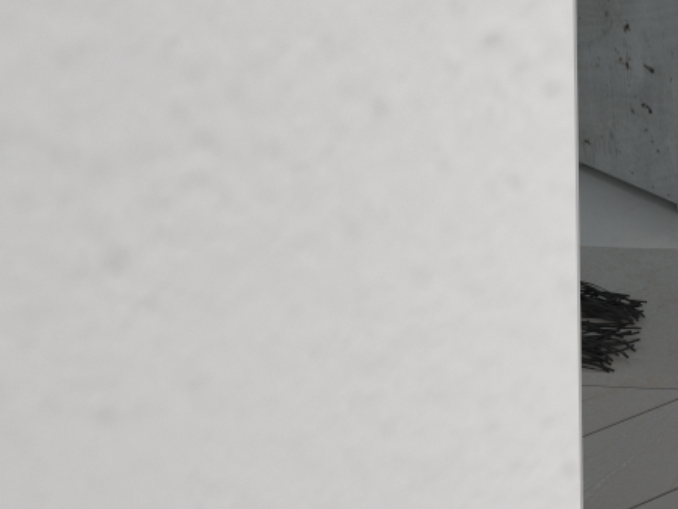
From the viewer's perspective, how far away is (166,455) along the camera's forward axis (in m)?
0.29

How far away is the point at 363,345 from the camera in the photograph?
30 centimetres

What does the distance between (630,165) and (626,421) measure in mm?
2260

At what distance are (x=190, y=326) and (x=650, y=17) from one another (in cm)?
333

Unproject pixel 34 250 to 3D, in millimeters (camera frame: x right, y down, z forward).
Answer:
(-57, -1, 262)

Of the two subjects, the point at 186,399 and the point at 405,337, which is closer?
the point at 186,399

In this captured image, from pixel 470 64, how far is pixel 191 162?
64 millimetres

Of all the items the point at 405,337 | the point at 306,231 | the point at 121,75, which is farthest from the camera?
the point at 405,337

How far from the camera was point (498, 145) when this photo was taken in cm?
30

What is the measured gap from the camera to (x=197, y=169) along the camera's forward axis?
27cm

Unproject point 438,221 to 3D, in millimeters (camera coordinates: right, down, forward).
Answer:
(22, -7, 301)

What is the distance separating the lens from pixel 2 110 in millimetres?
249

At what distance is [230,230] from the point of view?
279 mm

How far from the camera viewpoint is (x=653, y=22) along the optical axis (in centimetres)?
344

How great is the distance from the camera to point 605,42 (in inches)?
143

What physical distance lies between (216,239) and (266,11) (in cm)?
5

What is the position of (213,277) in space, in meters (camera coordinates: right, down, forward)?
(-0.03, 0.00, 0.28)

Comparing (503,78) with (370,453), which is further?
(370,453)

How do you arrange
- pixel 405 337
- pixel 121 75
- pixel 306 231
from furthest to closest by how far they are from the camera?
1. pixel 405 337
2. pixel 306 231
3. pixel 121 75

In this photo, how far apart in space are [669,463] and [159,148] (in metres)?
1.27

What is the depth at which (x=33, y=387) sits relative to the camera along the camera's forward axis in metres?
0.27

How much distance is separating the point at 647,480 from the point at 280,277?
1.21m

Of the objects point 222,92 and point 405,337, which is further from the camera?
point 405,337
